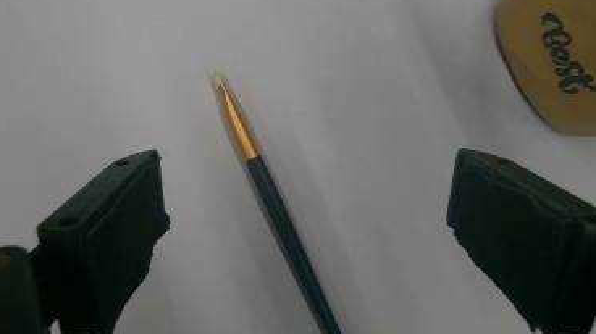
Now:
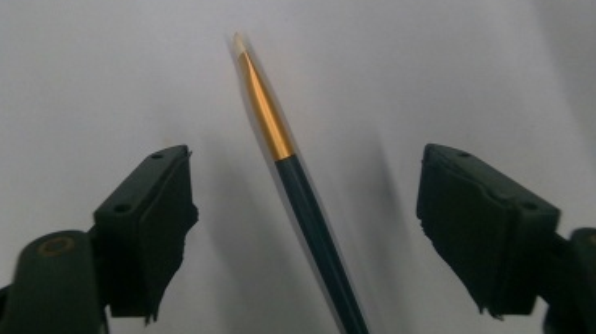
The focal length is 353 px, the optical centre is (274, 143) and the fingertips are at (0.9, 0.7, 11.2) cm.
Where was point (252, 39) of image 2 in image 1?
[227, 75]
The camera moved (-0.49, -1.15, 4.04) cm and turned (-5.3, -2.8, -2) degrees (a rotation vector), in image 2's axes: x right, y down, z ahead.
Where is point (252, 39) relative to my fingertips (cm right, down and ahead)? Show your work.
In image 1: (227, 75)
Lens distortion: small
Corrected for the turn = (227, 75) rotated by (5.3, 2.8, 2) degrees = (247, 40)
Parallax in x = 247 - 252 = -5 px, too small to triangulate
Depth ≈ 11.8 cm
Right of the camera = (x - centre x) × depth / focal length = (252 - 274) × 11.8 / 353 = -0.7 cm
Down from the camera = (y - centre y) × depth / focal length = (39 - 143) × 11.8 / 353 = -3.5 cm
Offset = (right, down, depth) - fingertips = (-0.7, -3.5, 11.8) - (0.9, 0.7, 11.2) = (-1.6, -4.2, 0.6) cm
Would closing now pinch that exact spot? no
